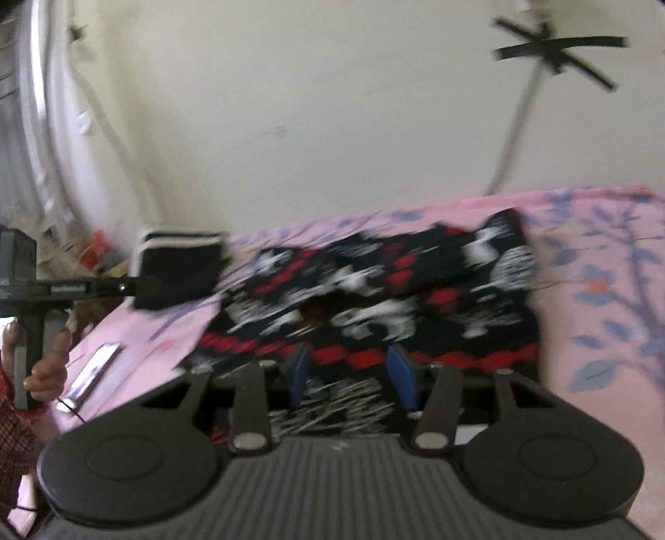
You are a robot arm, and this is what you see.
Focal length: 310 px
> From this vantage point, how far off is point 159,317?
Around 48.4 centimetres.
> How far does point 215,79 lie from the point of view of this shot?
Around 53.0 centimetres.
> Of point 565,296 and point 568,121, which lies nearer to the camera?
Point 565,296.
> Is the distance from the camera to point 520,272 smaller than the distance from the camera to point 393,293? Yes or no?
Yes.
